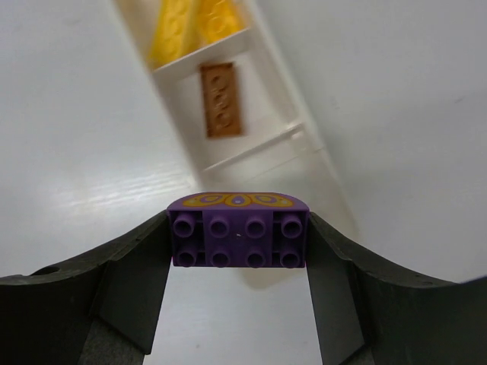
[request] Suppose the bigger purple brick located at [221, 230] doesn't move. Would the orange-brown brick located at [218, 77] have to travel farther from the camera or closer to the camera to reach it?
[reply] closer
[request] Judging by the image, which way, down or up, should the bigger purple brick located at [221, 230] go to reach the orange-brown brick located at [218, 77]?
[reply] up
[request] Would a 1 cm gap between the fingers be wide enough for the orange-brown brick located at [218, 77]? Write 1 for yes and 0 for no.
[reply] 0
